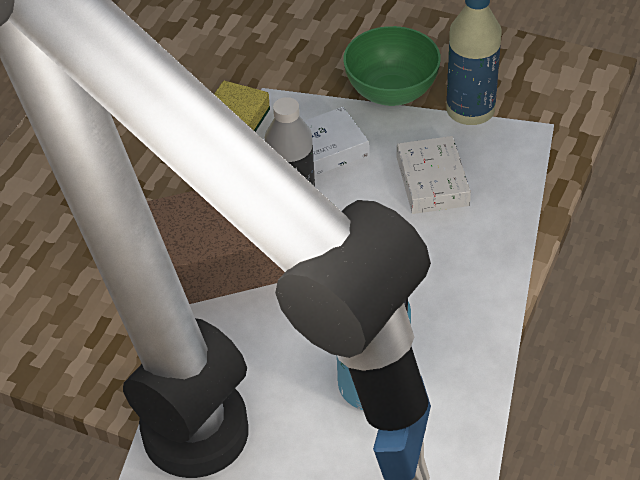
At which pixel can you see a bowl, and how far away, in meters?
(392,64), 1.827 meters

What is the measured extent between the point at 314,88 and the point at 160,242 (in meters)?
0.611

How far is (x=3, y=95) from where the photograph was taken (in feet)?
10.094

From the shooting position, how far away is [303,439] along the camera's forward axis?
4.762 ft

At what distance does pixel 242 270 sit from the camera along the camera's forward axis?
1560 mm

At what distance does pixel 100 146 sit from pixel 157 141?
12.0 centimetres

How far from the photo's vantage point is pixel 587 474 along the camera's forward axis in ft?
7.779

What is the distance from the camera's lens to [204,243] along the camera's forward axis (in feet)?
5.068

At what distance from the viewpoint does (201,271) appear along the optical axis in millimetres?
1542

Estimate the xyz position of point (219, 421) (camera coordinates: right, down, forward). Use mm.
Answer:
(-106, 191, 1419)

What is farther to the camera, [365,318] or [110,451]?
[110,451]

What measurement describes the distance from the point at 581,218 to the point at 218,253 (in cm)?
139.4

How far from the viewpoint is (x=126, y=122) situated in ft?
3.491

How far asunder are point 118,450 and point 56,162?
1358 millimetres

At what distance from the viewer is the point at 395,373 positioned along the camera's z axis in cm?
111.5

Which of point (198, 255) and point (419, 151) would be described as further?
point (419, 151)

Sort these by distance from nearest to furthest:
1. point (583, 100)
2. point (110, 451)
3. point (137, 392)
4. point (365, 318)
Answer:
point (365, 318), point (137, 392), point (583, 100), point (110, 451)

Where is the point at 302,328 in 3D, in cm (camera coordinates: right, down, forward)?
(-1.4, 7.2, 109.7)
